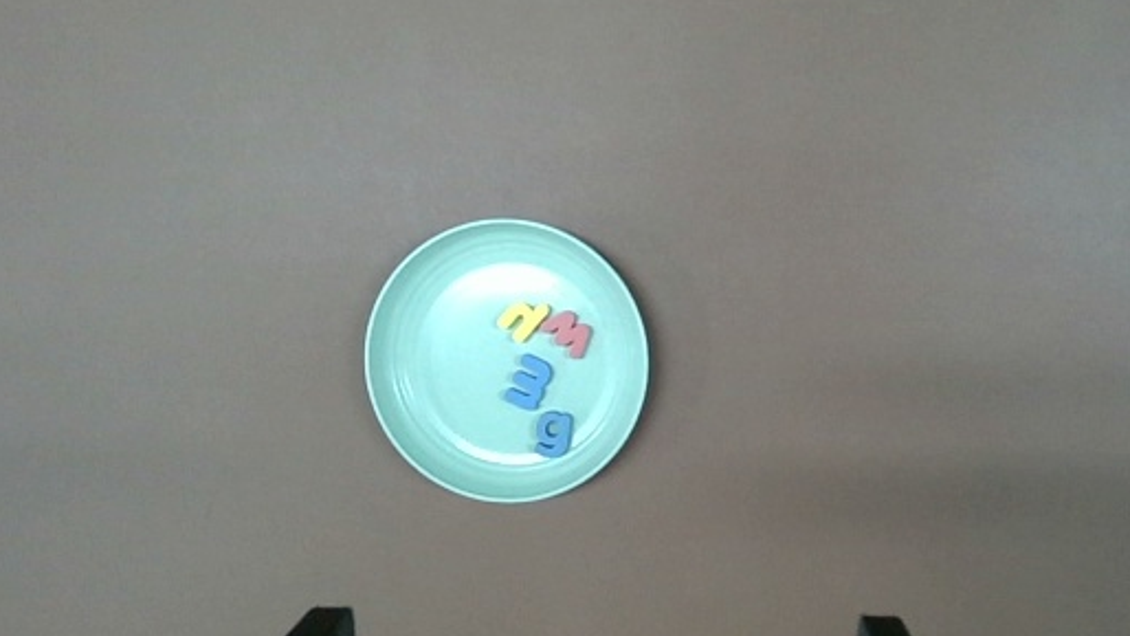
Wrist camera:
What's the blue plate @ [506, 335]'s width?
197 millimetres

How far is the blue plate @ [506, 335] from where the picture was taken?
610 millimetres

